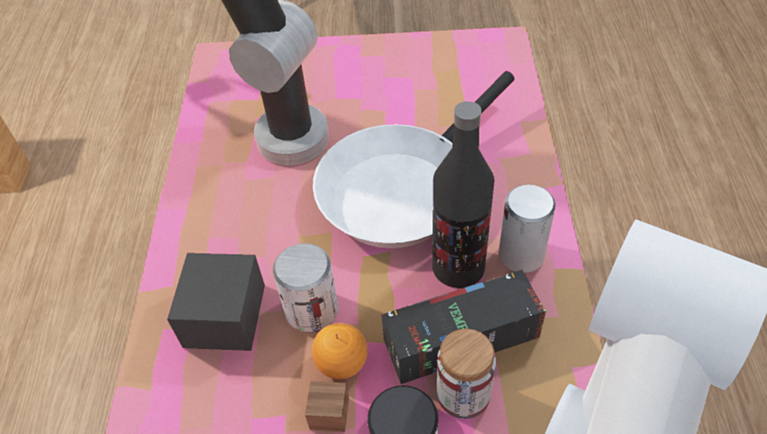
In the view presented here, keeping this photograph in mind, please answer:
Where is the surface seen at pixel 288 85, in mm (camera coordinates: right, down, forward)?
(-143, -198, 1071)

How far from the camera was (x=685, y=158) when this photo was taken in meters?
2.101

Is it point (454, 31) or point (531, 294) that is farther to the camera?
point (454, 31)

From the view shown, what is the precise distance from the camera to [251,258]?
3.143ft

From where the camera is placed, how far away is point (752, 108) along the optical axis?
7.288ft

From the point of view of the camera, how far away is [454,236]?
912mm

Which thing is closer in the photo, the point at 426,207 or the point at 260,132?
the point at 426,207

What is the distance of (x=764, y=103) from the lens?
223.2 centimetres

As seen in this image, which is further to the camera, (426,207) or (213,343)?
(426,207)

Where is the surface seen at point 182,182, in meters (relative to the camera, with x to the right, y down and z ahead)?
(-0.327, -0.056, 1.156)

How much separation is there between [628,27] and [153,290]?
2051 millimetres

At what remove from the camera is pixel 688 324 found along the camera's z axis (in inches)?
21.81

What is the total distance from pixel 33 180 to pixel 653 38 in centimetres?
208.4

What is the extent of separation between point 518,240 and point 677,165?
133.0 cm

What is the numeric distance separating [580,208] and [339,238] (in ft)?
3.678

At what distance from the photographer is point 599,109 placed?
88.55 inches

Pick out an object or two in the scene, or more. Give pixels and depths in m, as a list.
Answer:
- jar (465, 373): 0.795 m
- box (468, 307): 0.903 m

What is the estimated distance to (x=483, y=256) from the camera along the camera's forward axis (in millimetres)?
968
